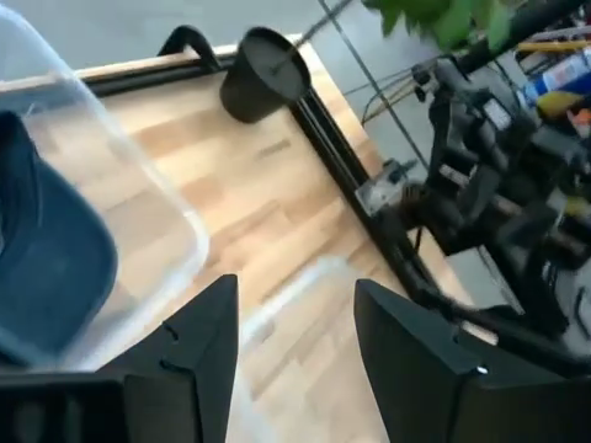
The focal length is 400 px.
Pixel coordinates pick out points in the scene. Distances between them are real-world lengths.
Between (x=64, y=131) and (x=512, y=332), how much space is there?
0.700m

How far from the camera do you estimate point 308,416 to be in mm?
498

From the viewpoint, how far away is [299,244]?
601 mm

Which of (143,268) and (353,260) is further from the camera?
(353,260)

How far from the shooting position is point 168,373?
0.056m

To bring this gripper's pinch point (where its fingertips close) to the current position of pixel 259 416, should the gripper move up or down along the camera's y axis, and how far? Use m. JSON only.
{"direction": "down", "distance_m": 0.206}

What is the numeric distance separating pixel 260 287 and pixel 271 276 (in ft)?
0.085

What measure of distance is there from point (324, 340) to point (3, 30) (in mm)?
491

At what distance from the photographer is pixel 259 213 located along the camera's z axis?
573mm

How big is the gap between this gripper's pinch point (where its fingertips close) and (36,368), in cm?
22.2

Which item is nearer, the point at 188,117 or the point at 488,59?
the point at 188,117

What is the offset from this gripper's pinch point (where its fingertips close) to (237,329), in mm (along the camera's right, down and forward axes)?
(-16, 6, -15)

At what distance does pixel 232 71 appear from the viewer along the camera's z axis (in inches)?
22.58

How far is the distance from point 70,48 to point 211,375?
175.7 cm

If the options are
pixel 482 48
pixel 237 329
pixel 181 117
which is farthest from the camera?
pixel 482 48

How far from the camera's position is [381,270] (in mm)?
706

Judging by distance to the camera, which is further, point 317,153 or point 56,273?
point 317,153

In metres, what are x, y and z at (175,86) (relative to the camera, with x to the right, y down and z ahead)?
(-0.172, -0.192, 0.557)

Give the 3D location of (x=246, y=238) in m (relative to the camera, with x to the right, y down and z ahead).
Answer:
(-0.067, 0.023, 0.540)

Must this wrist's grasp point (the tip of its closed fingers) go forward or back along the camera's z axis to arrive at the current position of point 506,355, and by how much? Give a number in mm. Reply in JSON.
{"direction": "back", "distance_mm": 41}

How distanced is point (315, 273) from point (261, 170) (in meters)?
0.176

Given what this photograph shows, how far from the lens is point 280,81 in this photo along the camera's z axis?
1.848ft

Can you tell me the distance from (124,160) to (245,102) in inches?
7.96

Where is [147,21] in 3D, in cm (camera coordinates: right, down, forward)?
(-67.6, -91.1, 176.4)

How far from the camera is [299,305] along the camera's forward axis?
556 millimetres

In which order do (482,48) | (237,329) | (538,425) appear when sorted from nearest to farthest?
(538,425)
(237,329)
(482,48)

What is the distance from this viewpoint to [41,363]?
242 millimetres
